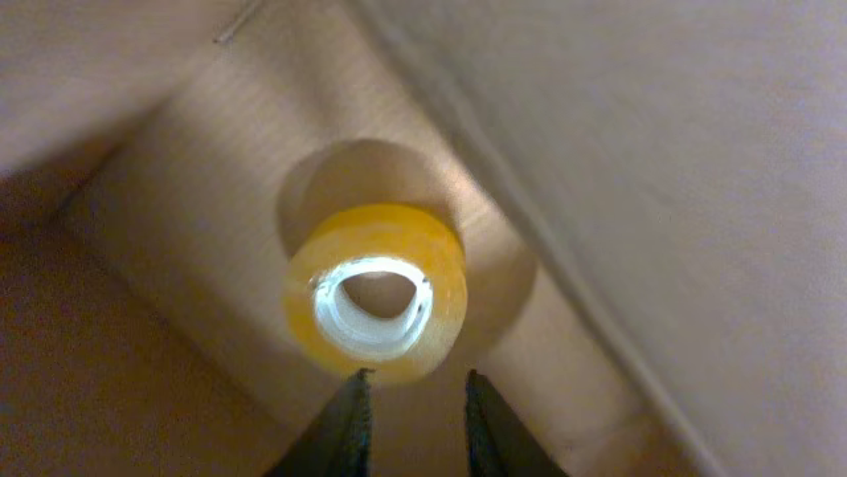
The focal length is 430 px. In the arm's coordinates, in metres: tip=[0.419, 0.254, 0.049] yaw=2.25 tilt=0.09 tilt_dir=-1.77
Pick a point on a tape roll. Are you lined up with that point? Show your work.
Tape roll: pixel (384, 237)
Where the gripper would land: (426, 313)
Offset right in the image ≈ -0.012 m
Offset up in the image ≈ 0.023 m
Image right, in the arm's axes = (cos(yaw), sin(yaw)) = (cos(2.25), sin(2.25)) = (-0.628, 0.778)
Image up, in the arm's axes = (-sin(yaw), cos(yaw)) = (-0.778, -0.628)
Move = offset right * image right + offset up * image up = -0.012 * (-0.628, 0.778) + 0.023 * (-0.778, -0.628) = (-0.010, -0.024) m
New position = tip + move = (0.419, 0.254) + (-0.010, -0.024) = (0.409, 0.230) m
Distance to move = sqrt((-0.010)^2 + (-0.024)^2) = 0.026 m
Lined up (within 0.02 m)? 0.026 >= 0.02, so no
